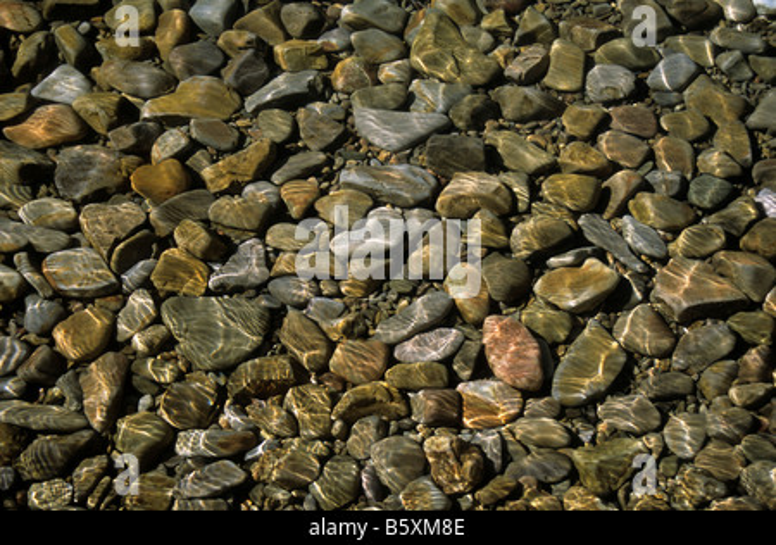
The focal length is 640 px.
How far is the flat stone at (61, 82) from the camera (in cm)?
372.9
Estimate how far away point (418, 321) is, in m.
2.965
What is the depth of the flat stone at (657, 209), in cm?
315.8
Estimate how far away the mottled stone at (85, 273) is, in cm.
311.9
